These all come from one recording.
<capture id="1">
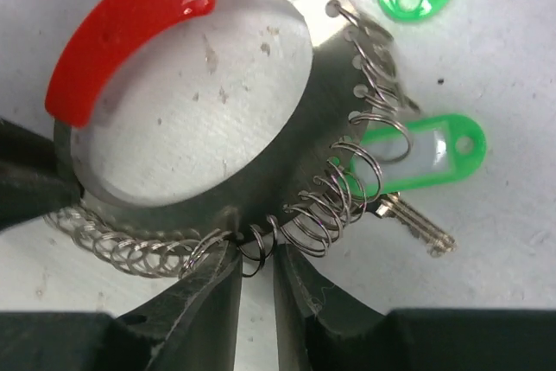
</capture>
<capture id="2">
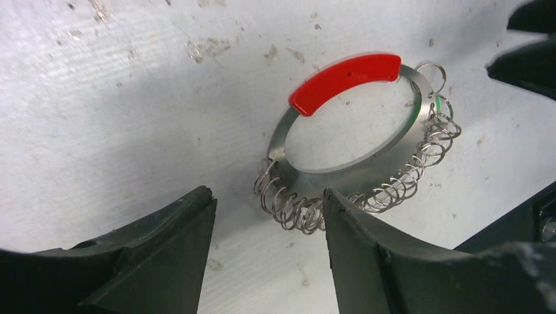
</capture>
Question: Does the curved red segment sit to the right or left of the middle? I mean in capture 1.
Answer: Left

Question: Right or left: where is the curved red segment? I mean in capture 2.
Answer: Right

